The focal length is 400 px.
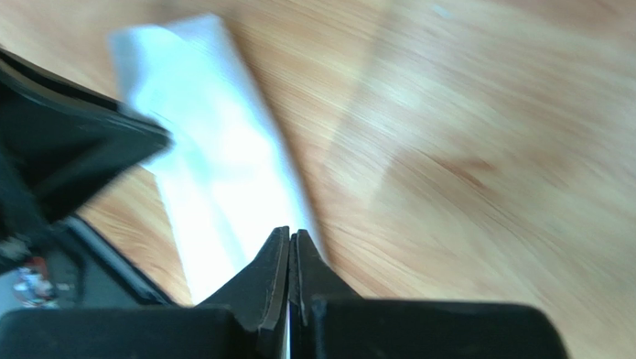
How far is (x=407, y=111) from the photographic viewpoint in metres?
0.167

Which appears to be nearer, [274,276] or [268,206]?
[274,276]

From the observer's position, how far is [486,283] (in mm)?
170

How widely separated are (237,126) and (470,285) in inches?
5.22

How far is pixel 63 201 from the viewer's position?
17.8cm

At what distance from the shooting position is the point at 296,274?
0.098m

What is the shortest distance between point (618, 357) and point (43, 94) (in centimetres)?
23.9

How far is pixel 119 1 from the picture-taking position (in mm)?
235

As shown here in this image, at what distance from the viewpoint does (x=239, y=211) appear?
217mm

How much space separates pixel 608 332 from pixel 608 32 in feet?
0.349

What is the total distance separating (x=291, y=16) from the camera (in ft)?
0.594

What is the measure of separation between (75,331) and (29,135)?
0.515 ft

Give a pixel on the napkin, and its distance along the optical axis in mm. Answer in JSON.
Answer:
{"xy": [210, 147], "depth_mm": 213}

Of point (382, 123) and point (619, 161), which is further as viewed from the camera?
point (382, 123)

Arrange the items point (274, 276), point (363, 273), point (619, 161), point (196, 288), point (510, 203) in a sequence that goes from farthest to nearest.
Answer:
point (196, 288) → point (363, 273) → point (510, 203) → point (619, 161) → point (274, 276)

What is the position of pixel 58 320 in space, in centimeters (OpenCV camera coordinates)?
(-2.2, 1.2, 3.2)

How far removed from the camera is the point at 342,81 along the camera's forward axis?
0.177m

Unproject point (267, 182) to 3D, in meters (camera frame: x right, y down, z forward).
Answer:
(-0.027, 0.002, 0.203)
